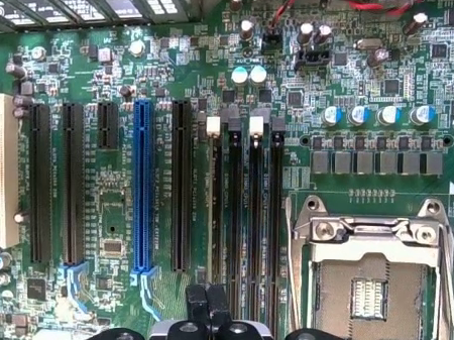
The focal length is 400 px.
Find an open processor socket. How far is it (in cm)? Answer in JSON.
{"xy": [370, 285], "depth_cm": 19.7}
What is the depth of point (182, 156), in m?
0.209
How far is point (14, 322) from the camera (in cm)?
23.6
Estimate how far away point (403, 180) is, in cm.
19.4
